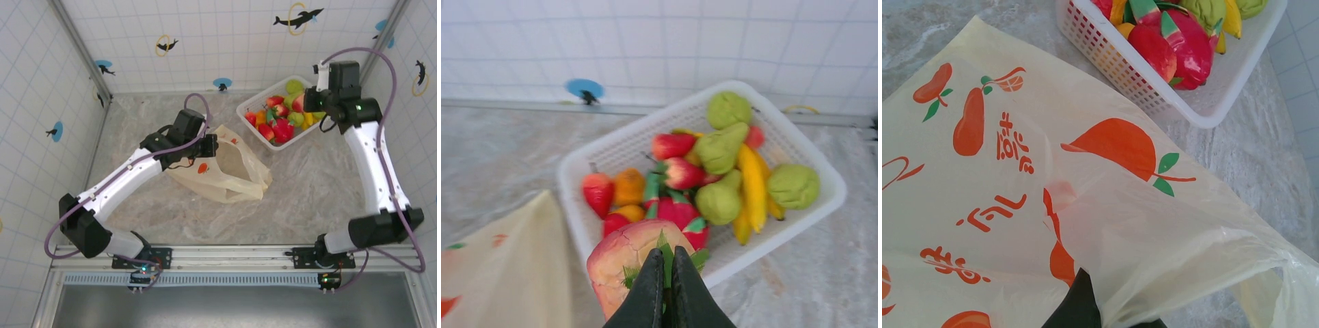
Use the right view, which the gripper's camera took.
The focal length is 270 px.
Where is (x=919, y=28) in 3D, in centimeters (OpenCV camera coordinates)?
(-19.7, -14.9, 28.9)

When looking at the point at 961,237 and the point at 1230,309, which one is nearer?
the point at 961,237

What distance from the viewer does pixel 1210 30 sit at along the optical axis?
37.8 cm

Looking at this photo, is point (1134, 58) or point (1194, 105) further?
point (1194, 105)

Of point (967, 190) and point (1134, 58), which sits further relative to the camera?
point (1134, 58)

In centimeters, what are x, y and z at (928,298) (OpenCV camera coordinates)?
(-14.1, 10.9, 21.7)

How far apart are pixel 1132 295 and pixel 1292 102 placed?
2.191 ft

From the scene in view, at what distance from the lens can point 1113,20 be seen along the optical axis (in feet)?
1.122

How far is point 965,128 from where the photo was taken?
0.244 meters

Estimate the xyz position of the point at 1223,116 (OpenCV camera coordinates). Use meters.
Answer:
(0.144, -0.057, 0.311)

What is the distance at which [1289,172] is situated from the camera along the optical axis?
0.519m

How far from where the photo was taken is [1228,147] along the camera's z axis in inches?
18.08

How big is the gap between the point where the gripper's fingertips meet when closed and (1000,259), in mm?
161

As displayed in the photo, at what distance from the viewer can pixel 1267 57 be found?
0.566m

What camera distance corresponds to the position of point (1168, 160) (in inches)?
5.75

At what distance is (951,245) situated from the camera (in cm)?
23.4

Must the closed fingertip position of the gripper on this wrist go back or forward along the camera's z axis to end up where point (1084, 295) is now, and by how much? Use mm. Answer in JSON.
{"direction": "back", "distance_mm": 28}

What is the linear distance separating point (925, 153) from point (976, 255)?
10.6 centimetres

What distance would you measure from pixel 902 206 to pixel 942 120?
0.085 m

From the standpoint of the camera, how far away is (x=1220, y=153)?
0.448 metres

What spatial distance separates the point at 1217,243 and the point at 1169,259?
0.022m

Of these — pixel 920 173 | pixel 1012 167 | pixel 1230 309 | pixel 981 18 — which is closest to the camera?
pixel 1012 167

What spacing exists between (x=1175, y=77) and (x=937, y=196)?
0.297 meters

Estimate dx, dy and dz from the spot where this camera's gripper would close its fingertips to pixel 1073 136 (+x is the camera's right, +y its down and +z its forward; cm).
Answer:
(-1.8, -5.1, 7.9)

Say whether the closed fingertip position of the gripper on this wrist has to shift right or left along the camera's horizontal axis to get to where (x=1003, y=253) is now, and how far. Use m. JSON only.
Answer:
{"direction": "left", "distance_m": 0.083}

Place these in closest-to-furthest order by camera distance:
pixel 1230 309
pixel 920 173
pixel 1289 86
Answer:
pixel 920 173 → pixel 1230 309 → pixel 1289 86

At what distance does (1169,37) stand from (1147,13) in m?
0.048
